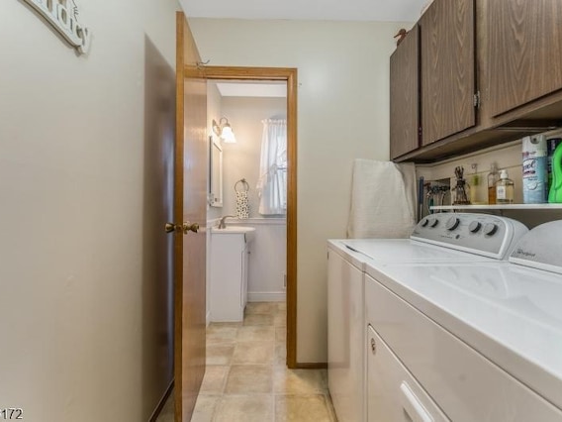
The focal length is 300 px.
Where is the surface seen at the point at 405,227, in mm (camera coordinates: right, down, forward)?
(847, 111, 2003)

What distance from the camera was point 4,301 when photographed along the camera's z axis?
67cm

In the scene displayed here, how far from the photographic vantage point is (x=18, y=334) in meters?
0.70

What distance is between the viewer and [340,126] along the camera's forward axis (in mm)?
2100

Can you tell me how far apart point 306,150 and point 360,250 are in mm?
958

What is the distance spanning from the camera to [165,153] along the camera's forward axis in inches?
68.8

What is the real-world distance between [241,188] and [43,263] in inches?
118

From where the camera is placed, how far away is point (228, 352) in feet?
7.62

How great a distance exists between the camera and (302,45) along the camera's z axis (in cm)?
210

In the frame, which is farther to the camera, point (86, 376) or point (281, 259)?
point (281, 259)

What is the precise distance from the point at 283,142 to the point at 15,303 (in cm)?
325

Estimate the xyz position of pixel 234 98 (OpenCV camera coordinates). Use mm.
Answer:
(-592, -1423, 3763)

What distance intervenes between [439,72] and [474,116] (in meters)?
0.38

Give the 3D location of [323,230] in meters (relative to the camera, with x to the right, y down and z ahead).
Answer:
(0.30, 0.14, 2.12)

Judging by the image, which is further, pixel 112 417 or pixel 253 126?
pixel 253 126

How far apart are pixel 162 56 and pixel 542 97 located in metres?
1.75

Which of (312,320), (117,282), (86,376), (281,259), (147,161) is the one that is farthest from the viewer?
(281,259)

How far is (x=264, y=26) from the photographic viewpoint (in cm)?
210

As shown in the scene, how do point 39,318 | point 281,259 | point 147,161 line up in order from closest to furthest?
point 39,318 < point 147,161 < point 281,259

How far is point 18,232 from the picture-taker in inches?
27.8

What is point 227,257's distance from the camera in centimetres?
296

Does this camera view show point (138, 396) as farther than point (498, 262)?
Yes

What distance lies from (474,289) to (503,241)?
0.53 metres
